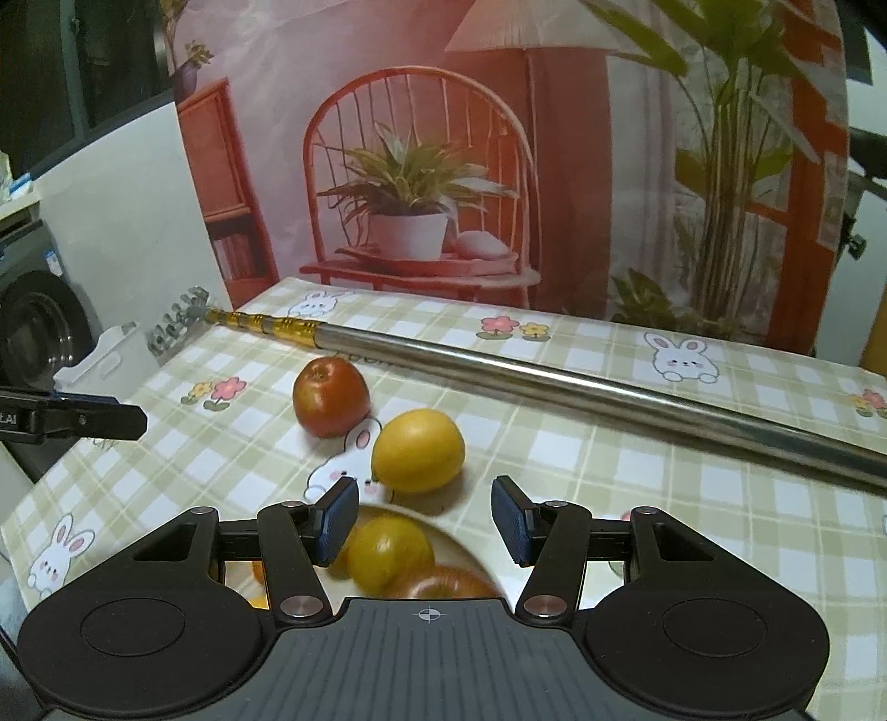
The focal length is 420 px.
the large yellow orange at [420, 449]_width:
6 cm
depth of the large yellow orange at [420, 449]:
25 cm
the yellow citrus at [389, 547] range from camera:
20 cm
